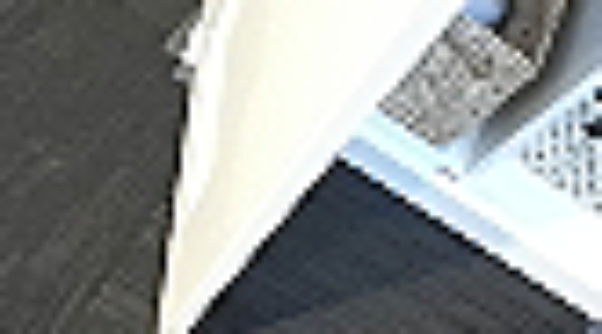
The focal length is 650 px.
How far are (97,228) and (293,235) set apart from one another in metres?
0.233

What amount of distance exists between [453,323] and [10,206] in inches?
21.96

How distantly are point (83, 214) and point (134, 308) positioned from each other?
0.122m

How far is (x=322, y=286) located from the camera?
82.5 centimetres

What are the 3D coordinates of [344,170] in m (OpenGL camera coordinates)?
(0.063, -0.005, -0.915)

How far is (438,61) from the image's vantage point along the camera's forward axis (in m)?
0.779

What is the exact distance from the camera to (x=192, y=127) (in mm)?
787

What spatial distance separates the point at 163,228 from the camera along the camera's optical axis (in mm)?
788

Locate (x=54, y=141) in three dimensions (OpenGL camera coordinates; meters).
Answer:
(-0.280, 0.029, -0.790)

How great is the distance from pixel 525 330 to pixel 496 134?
29.1 cm

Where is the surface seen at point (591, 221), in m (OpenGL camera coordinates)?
(0.436, -0.082, -0.931)

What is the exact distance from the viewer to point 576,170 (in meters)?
0.912

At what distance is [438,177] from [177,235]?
14.30 inches

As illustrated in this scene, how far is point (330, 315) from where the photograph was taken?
0.811 m

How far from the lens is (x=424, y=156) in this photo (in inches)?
34.75

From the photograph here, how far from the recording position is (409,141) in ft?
2.899

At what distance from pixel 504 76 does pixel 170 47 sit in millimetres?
437

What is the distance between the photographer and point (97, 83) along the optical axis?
84.0 centimetres
